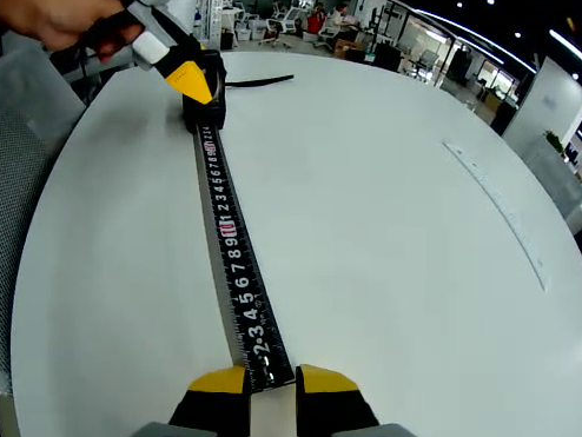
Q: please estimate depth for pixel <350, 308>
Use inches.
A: Estimated at 6.0 inches.
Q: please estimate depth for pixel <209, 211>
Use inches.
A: Estimated at 6.8 inches.
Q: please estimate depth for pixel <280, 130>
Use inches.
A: Estimated at 10.9 inches.
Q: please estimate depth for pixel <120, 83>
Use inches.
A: Estimated at 14.1 inches.
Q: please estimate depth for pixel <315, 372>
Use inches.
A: Estimated at 3.6 inches.
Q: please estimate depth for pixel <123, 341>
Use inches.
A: Estimated at 4.3 inches.
